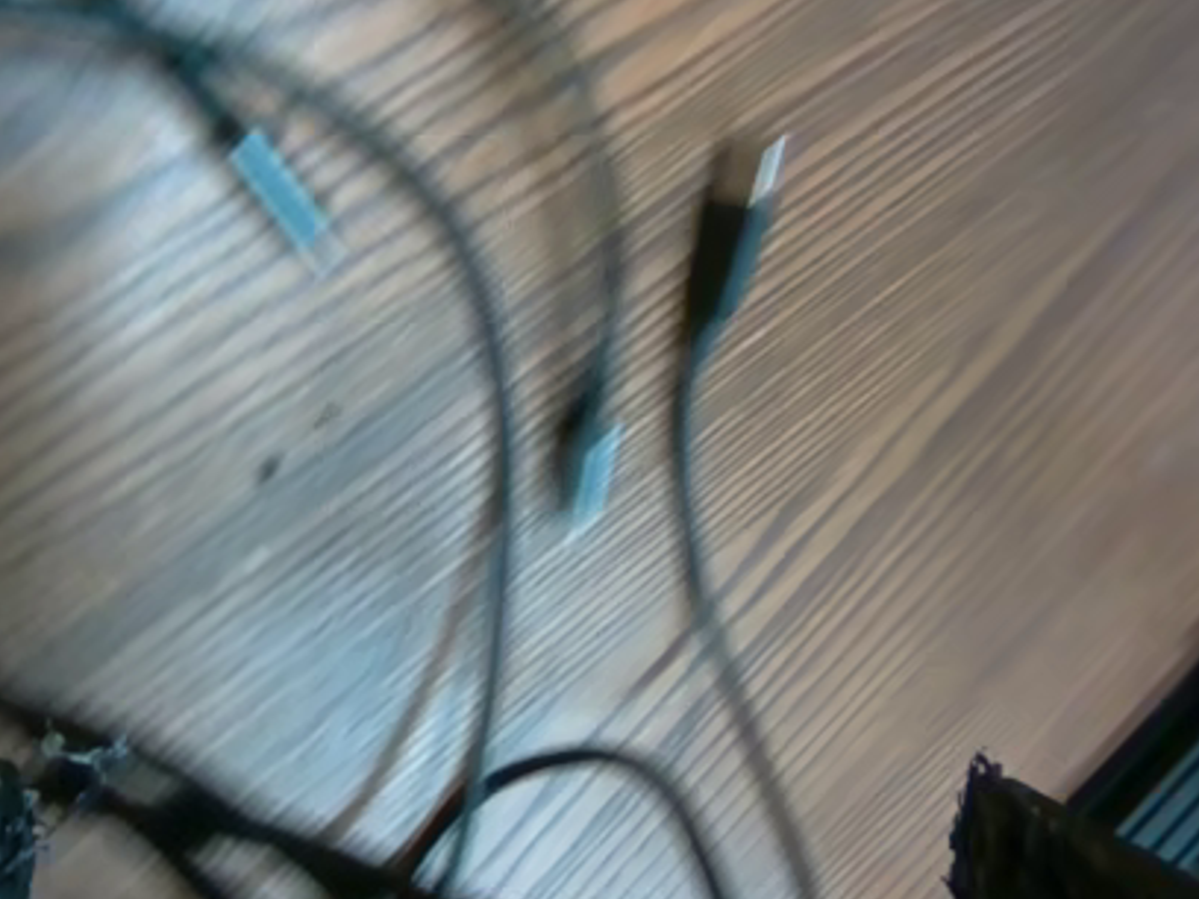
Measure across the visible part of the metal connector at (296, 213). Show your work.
Physical span ≈ 2.7 cm
Opposite edges: (241, 142), (335, 263)
Span in the image = √((335 − 241)² + (263 − 142)²) = 153 px
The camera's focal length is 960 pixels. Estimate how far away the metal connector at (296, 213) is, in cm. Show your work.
Distance = focal length × physical span / span in the image = 960 × 2.7 / 153 = 16.9 cm
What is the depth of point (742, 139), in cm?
21.8
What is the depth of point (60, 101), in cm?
15.7
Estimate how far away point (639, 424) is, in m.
0.227
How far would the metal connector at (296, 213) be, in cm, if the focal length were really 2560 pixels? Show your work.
Distance = focal length × physical span / span in the image = 2560 × 2.7 / 153 = 45.2 cm
